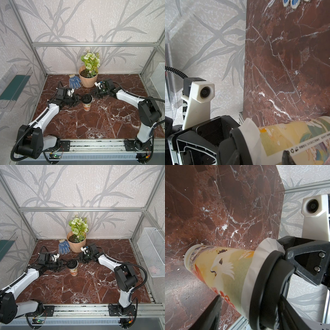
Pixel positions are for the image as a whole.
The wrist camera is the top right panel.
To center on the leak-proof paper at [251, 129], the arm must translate left.
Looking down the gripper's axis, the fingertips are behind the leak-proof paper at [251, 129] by 0.9 in.
